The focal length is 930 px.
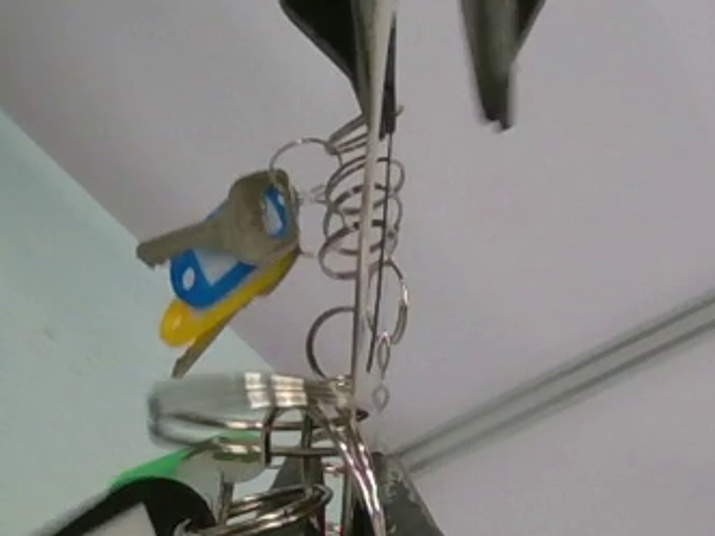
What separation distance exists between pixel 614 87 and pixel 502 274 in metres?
0.204

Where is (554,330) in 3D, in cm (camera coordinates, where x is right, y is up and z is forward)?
(19.9, -6.4, 93.8)

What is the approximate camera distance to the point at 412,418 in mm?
1011

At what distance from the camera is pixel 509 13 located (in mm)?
180

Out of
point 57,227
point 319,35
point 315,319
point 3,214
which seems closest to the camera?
point 319,35

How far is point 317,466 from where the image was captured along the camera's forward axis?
128mm

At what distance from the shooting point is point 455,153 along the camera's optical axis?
82.8cm

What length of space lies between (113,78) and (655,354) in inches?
22.53

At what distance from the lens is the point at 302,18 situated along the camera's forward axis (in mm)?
228

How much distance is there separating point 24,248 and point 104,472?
173 millimetres

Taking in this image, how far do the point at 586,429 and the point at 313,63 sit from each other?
17.43 inches

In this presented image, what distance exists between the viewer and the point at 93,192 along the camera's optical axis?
84.9 cm

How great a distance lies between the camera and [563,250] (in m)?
0.884

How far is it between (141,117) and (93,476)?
34.0 cm

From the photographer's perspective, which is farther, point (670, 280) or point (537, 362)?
point (537, 362)

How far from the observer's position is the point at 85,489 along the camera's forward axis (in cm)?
58.2

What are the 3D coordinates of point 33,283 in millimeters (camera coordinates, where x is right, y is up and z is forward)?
(-226, -11, 647)

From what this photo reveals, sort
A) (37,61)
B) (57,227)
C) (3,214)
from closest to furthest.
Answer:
(3,214) < (57,227) < (37,61)

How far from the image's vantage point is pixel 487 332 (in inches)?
37.07

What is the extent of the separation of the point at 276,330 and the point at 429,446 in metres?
0.224

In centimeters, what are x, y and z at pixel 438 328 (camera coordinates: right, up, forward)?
(8.1, -6.2, 94.0)

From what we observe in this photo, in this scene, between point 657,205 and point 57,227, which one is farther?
point 657,205
